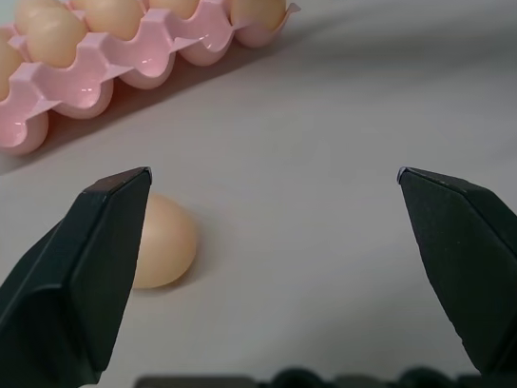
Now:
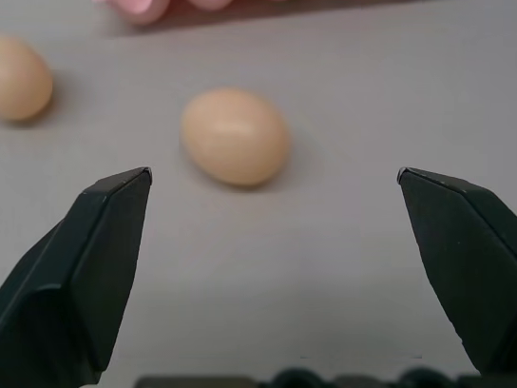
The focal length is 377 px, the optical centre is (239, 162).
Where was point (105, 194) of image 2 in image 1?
on the gripper
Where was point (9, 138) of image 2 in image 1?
out of view
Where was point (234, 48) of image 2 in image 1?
[123, 148]
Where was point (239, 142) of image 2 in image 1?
[142, 247]
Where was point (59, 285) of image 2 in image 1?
on the gripper
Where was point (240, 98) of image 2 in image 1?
hidden
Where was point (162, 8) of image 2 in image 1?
[44, 130]
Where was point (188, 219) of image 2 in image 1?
[119, 341]
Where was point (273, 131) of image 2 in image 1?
[172, 224]
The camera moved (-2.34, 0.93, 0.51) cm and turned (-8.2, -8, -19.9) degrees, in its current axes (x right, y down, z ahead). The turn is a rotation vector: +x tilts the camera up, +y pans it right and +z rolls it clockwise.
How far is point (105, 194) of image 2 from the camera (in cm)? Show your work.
Same point in image 1: it moves with the camera, so can't triangulate
Depth by eye ≈ 7.5 cm
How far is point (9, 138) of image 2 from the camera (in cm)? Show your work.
Same point in image 1: out of view, so can't triangulate
Depth by eye ≈ 18.6 cm
